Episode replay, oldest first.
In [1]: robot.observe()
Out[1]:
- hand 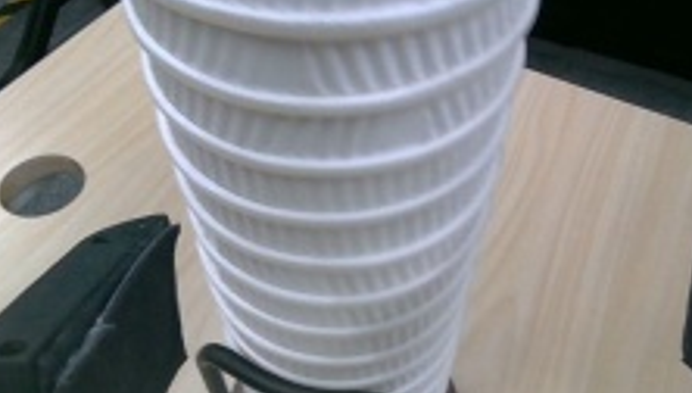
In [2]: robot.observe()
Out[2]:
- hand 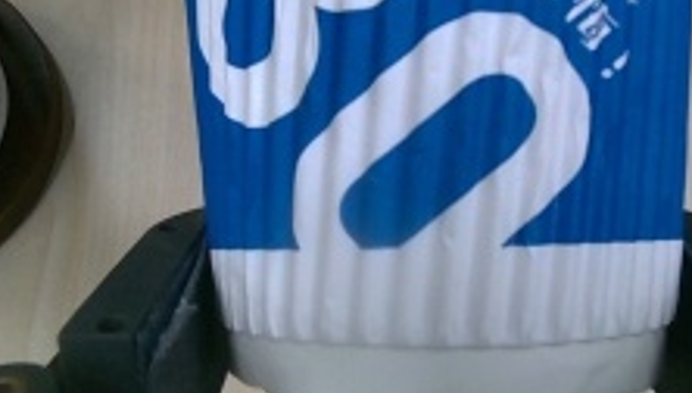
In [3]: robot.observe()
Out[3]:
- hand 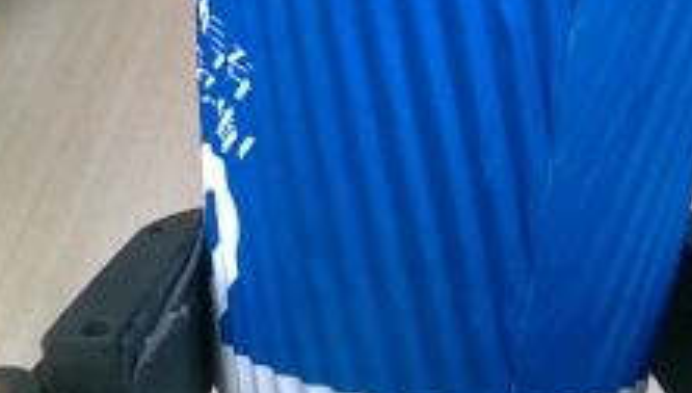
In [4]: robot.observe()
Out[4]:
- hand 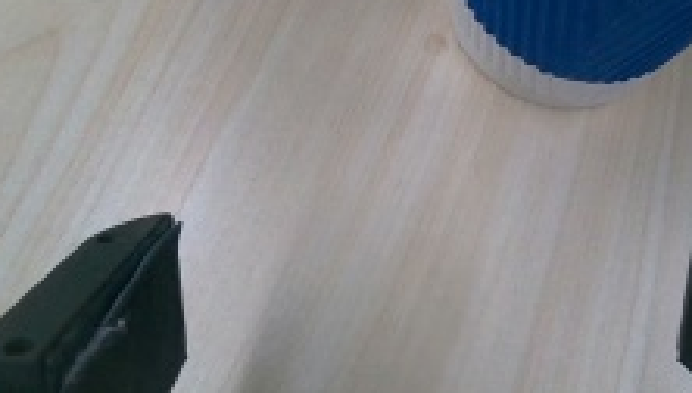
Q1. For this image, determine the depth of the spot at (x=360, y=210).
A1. 15.2 cm

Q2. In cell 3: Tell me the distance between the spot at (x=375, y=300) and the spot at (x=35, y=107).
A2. 13.2 cm

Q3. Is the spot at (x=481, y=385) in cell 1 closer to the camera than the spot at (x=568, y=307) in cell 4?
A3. Nope

